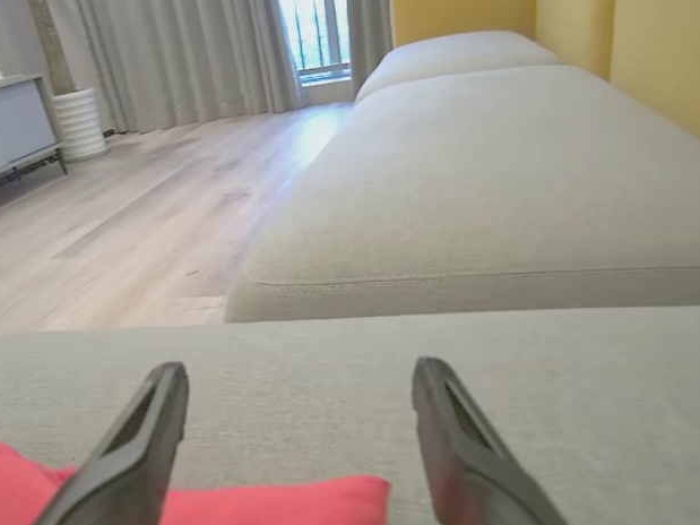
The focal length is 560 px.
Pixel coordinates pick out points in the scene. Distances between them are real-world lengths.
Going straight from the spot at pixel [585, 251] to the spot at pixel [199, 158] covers 244 cm.
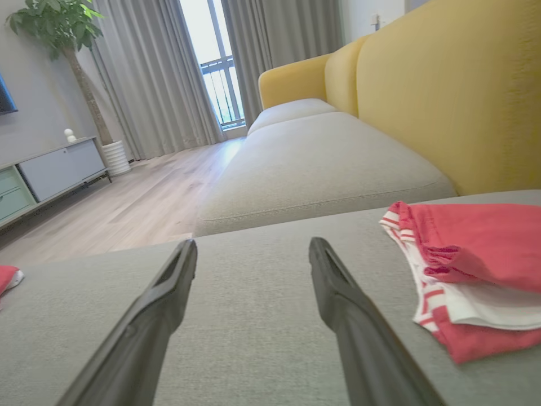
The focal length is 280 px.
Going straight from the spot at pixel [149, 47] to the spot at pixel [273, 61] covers 147 cm.
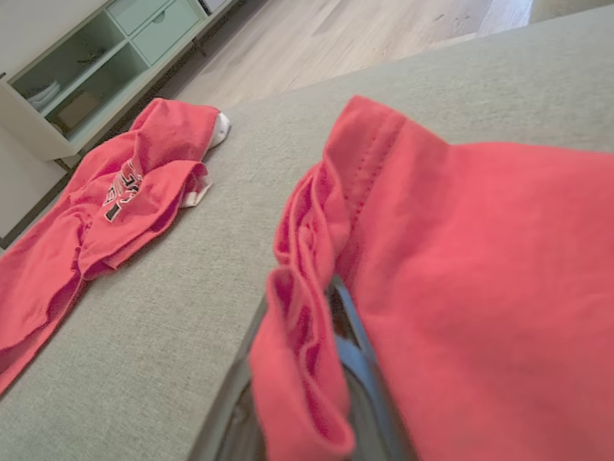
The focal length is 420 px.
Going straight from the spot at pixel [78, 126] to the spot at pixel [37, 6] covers 57 cm.
